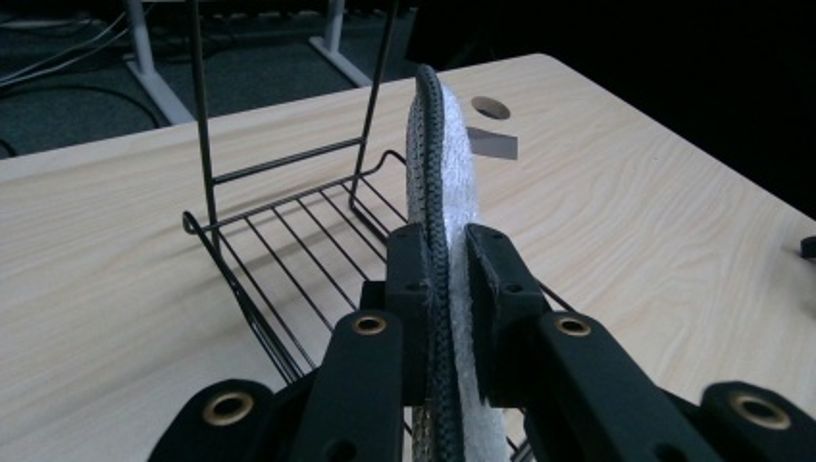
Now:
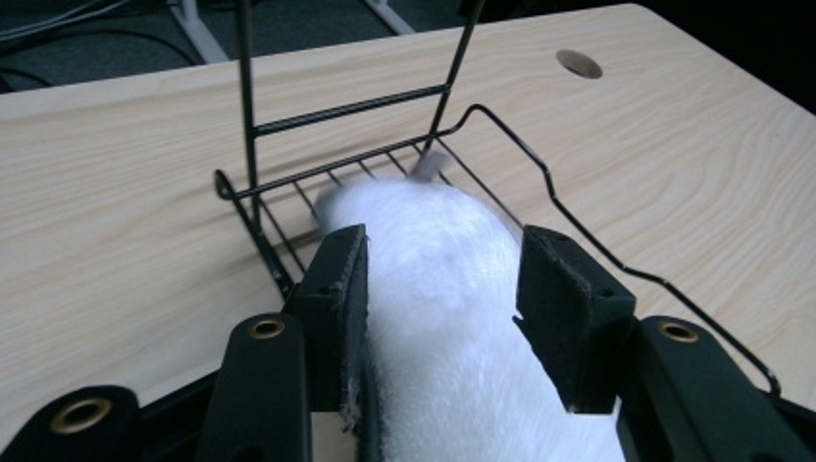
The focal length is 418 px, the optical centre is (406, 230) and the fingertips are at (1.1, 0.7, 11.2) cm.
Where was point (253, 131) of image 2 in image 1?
[211, 181]
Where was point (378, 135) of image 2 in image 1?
[315, 178]
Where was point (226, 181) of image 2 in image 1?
[192, 219]
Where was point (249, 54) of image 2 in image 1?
[205, 117]
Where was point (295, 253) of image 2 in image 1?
[250, 273]
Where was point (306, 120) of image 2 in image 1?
[256, 169]
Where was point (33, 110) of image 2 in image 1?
[26, 172]
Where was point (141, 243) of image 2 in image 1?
[122, 273]
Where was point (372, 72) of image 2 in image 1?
[311, 125]
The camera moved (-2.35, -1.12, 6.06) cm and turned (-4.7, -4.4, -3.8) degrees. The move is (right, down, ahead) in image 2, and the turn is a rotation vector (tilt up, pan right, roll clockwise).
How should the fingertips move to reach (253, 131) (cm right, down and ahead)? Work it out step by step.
In image 1: (211, 181)
Lens distortion: small
Corrected for the turn = (211, 181) rotated by (4.7, 4.4, 3.8) degrees = (251, 136)
Disparity in y = 136 - 131 = 5 px, too small to triangulate
Depth by eye ≈ 15.9 cm
Right of the camera = (x - centre x) * depth / focal length = (253 - 406) * 15.9 / 418 = -5.8 cm
Down from the camera = (y - centre y) * depth / focal length = (131 - 230) * 15.9 / 418 = -3.8 cm
From the fingertips = (right, down, depth) - fingertips = (-5.8, -3.8, 15.9) - (1.1, 0.7, 11.2) = (-6.9, -4.5, 4.7) cm
If I closed now, would that point be between the fingertips? no
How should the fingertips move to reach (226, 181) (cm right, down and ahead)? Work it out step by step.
In image 1: (192, 219)
Lens distortion: small
Corrected for the turn = (192, 219) rotated by (4.7, 4.4, 3.8) degrees = (232, 173)
Disparity in y = 173 - 181 = -8 px, too small to triangulate
Depth by eye ≈ 15.3 cm
Right of the camera = (x - centre x) * depth / focal length = (226 - 406) * 15.3 / 418 = -6.6 cm
Down from the camera = (y - centre y) * depth / focal length = (181 - 230) * 15.3 / 418 = -1.8 cm
From the fingertips = (right, down, depth) - fingertips = (-6.6, -1.8, 15.3) - (1.1, 0.7, 11.2) = (-7.7, -2.5, 4.1) cm
If I closed now, would that point be between the fingertips? no
